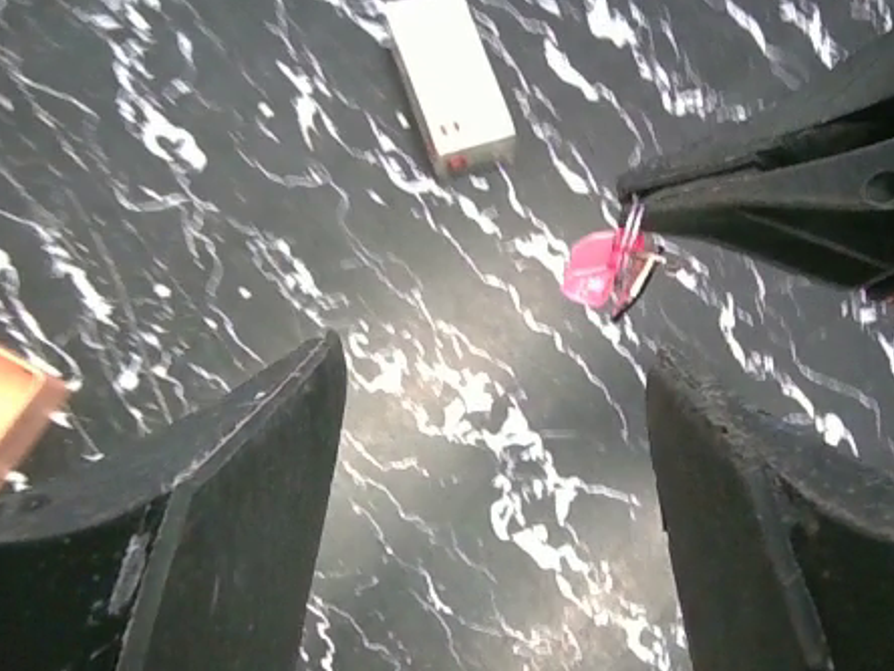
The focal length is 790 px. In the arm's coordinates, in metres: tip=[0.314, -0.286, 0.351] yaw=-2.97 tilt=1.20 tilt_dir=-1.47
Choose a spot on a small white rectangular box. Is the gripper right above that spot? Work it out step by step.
Small white rectangular box: at (460, 105)
Where the gripper would land: (399, 469)
Offset right in the image ≈ 0.028 m
Offset up in the image ≈ 0.224 m
Image right, in the arm's axes = (cos(yaw), sin(yaw)) = (cos(-2.97), sin(-2.97)) = (-0.985, -0.171)
Image up, in the arm's axes = (-sin(yaw), cos(yaw)) = (0.171, -0.985)
Move = offset right × image right + offset up × image up = 0.028 × (-0.985, -0.171) + 0.224 × (0.171, -0.985) = (0.011, -0.225) m
Goal = tip + move = (0.314, -0.286) + (0.011, -0.225) = (0.325, -0.511) m
Length of the move = √(0.011² + (-0.225)²) = 0.225 m
Lined up (within 0.02 m)? 0.225 ≥ 0.02, so no
